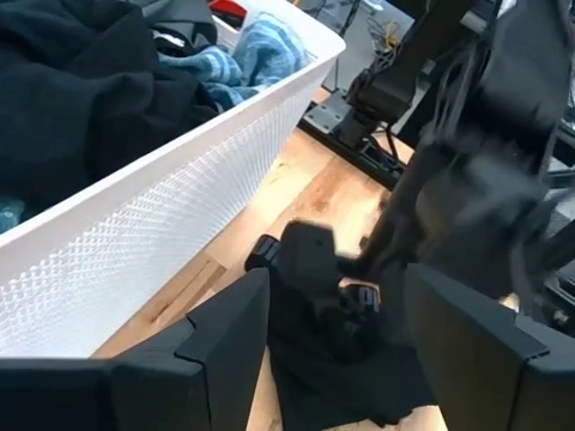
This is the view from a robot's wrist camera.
- I want to know how far the surface at (x=397, y=360) is from the surface at (x=210, y=302). Tell me briefly.
- Just about 12.5 in.
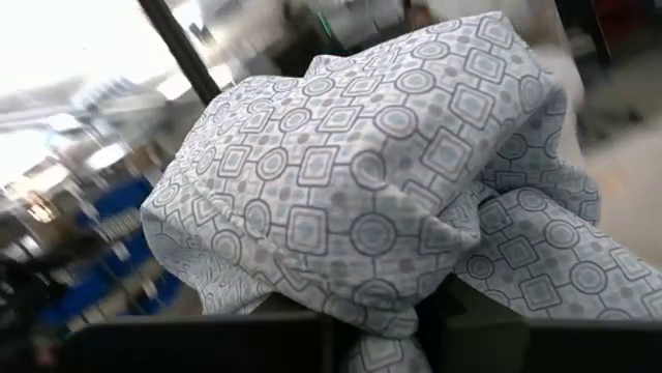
- I want to know how far the surface at (x=641, y=128) is from the surface at (x=427, y=222). Tell me briefly.
- Just about 124.8 in.
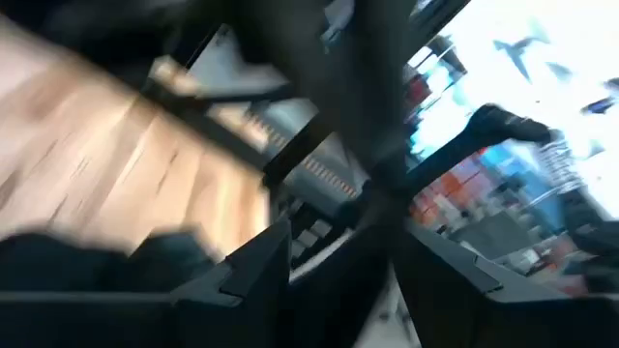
- I want to know how far the surface at (x=242, y=249) is from the surface at (x=53, y=196). Tell me briefly.
- Just about 12.9 in.
